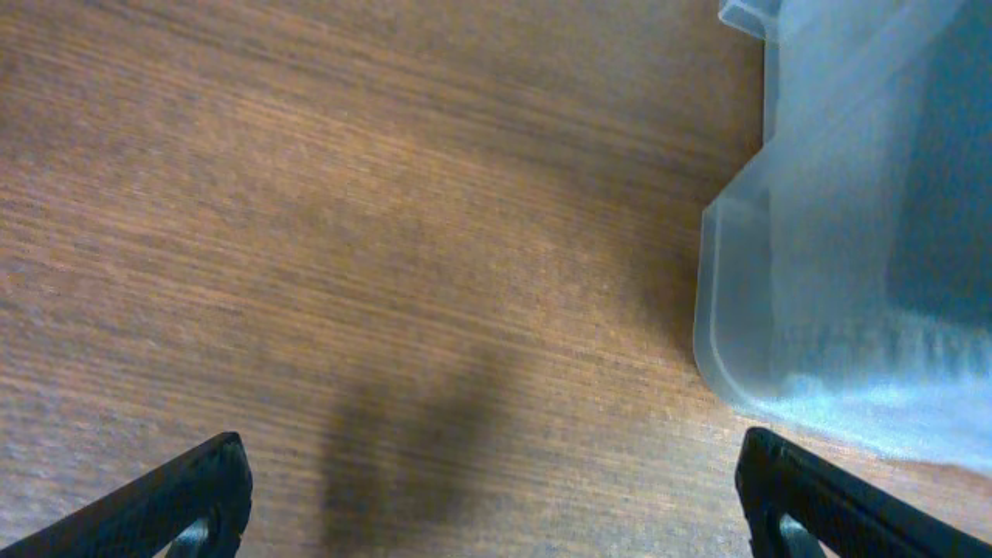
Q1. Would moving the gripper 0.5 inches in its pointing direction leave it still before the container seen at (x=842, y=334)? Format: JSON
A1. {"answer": true}

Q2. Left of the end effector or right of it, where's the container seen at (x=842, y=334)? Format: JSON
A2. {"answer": "right"}

